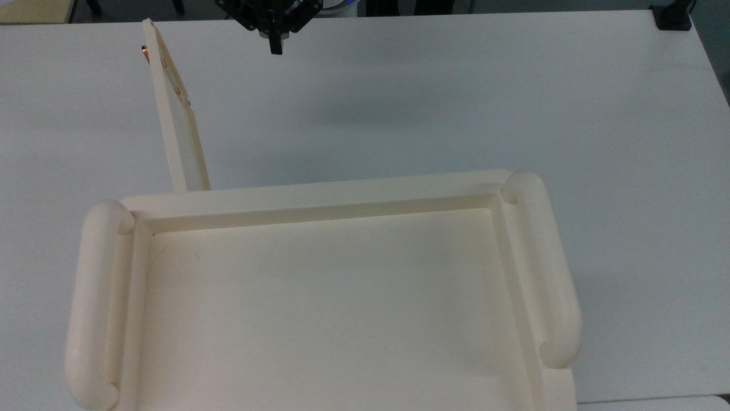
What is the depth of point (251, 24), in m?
0.630
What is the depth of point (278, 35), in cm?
64.8
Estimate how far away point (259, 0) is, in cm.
58.7
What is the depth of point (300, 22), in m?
0.626
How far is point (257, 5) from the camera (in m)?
0.593
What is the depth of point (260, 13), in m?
0.606
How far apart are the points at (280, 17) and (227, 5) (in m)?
0.063
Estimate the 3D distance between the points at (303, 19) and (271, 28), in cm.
4.6
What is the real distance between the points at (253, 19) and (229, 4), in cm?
3.8
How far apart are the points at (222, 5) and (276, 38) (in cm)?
7.9
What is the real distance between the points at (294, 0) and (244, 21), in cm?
7.3
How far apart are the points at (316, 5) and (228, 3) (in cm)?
10.3
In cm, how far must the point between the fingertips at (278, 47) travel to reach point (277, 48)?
0.1
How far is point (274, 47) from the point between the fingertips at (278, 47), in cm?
1.7
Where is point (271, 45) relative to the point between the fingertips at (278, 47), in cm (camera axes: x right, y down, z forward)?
-0.5, 0.4, -1.9
